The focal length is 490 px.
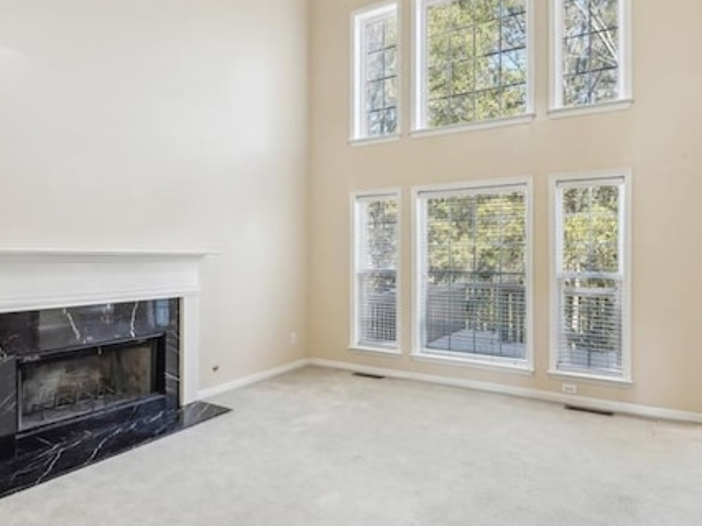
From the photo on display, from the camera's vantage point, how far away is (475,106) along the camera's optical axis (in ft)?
16.5

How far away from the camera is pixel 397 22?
5.44 metres

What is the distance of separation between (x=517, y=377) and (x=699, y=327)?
1600 millimetres

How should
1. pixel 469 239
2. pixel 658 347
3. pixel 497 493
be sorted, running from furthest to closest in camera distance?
pixel 469 239, pixel 658 347, pixel 497 493

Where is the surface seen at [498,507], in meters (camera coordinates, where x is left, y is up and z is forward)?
(-0.82, -1.33, 2.70)

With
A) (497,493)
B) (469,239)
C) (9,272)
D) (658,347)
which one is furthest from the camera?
(469,239)

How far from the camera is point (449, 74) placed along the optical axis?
522 centimetres

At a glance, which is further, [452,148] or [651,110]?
[452,148]

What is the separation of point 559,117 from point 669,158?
3.28ft

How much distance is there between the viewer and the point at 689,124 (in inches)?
152

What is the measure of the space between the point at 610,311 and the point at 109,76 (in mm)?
4678

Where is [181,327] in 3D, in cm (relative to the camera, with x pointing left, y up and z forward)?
(151, -58, 457)

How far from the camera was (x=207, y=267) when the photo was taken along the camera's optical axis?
4891 mm

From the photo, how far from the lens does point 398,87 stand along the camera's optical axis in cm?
543

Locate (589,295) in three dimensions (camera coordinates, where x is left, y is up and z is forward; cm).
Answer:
(-219, -29, 440)

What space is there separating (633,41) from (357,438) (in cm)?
403

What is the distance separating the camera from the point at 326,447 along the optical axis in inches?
140

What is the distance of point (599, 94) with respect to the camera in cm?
435

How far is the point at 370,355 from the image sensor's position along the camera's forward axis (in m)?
5.65

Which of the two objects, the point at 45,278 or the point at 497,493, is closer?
the point at 497,493

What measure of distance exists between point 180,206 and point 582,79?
390 centimetres

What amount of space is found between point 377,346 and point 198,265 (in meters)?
2.18

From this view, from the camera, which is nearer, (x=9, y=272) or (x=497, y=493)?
(x=497, y=493)
